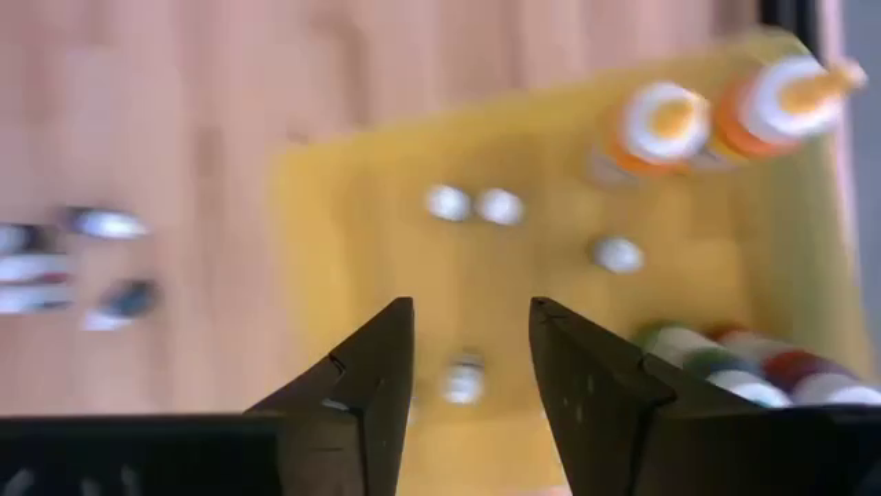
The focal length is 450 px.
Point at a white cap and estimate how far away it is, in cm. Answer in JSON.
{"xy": [616, 252], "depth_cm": 22.6}
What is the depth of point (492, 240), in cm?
27.7
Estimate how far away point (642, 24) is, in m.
0.262
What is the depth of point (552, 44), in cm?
26.9
